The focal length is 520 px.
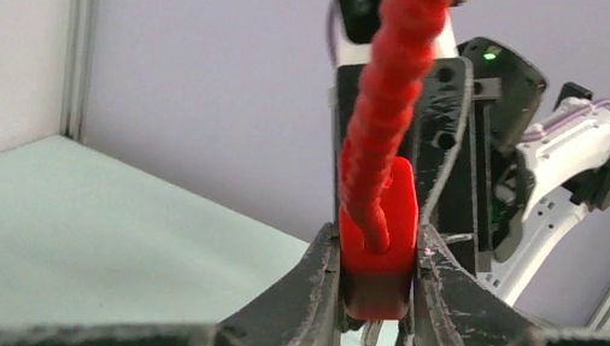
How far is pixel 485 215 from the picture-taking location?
9.04 inches

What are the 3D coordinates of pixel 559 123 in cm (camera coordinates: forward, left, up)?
(44.1, -23.1, 4.5)

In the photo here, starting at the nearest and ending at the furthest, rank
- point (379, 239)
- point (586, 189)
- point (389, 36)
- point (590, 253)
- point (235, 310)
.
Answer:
point (389, 36) < point (379, 239) < point (586, 189) < point (235, 310) < point (590, 253)

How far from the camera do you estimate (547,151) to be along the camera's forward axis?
40.9 centimetres

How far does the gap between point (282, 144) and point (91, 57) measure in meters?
0.388

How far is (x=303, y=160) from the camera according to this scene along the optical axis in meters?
0.919

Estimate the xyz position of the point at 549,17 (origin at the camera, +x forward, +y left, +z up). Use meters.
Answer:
(0.693, -0.347, 0.223)

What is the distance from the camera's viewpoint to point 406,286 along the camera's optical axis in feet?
0.396

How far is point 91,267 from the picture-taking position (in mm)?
739

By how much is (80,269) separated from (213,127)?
0.337 metres

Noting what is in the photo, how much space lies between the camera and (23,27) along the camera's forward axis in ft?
2.892

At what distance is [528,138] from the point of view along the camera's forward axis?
0.414m

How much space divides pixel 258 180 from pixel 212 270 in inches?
8.87

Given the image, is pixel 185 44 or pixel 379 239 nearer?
pixel 379 239

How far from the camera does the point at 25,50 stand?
0.902 m

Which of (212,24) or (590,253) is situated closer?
(590,253)

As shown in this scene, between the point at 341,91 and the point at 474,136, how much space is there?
6.2 cm

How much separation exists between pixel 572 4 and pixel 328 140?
0.434 m

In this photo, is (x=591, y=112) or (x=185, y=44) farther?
(x=185, y=44)

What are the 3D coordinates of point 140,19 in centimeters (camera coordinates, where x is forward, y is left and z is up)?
(94.5, 27.7, 26.4)

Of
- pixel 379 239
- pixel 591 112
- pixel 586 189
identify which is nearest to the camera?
pixel 379 239

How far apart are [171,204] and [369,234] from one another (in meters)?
0.837

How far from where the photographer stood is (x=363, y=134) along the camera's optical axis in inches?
3.18
